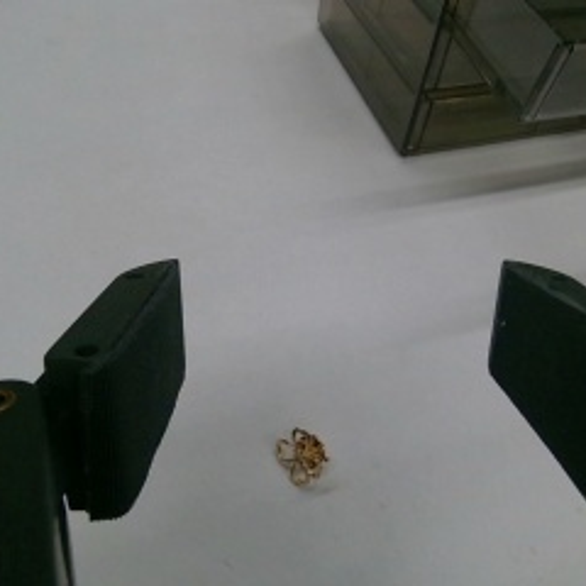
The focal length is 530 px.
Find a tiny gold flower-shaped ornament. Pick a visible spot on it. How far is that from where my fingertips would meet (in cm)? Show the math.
Where the fingertips would meet: pixel (350, 328), depth ≈ 11.4 cm
Tiny gold flower-shaped ornament: pixel (301, 455), depth ≈ 17.7 cm
Ahead = object depth − fingertip depth = 17.7 − 11.4 = 6.3 cm
Right of the fingertips ≈ -1.1 cm
Down from the fingertips ≈ 4.7 cm
Total distance = √(ahead² + right² + down²) = √(6.3² + (-1.1)² + 4.7²) = 7.9 cm
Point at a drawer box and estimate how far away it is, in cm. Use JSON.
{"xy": [572, 59], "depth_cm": 16.9}
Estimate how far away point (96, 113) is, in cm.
27.1
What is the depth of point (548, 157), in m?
0.280
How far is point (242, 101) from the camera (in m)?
0.288
